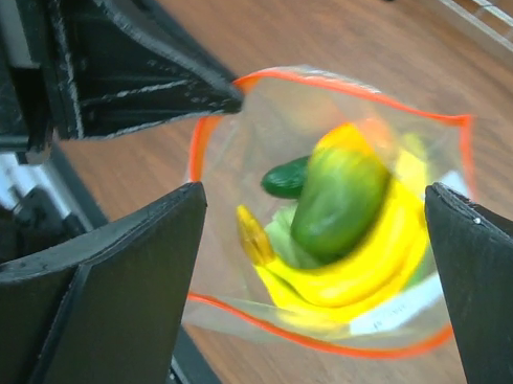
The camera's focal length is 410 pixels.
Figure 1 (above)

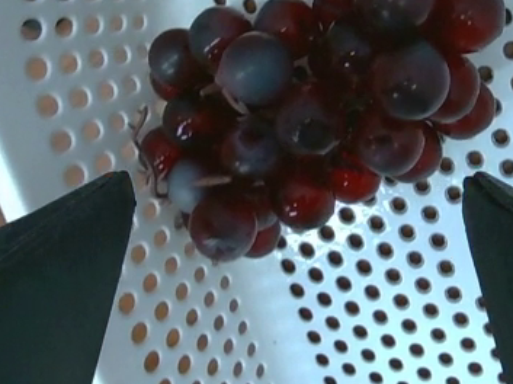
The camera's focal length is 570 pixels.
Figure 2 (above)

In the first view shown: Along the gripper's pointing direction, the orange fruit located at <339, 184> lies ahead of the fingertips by 0.083 metres.
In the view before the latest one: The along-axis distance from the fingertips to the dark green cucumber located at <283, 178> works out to 0.112 metres.
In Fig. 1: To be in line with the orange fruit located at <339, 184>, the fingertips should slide 0.018 metres to the right.
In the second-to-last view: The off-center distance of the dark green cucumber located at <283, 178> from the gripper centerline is 0.025 metres to the left.
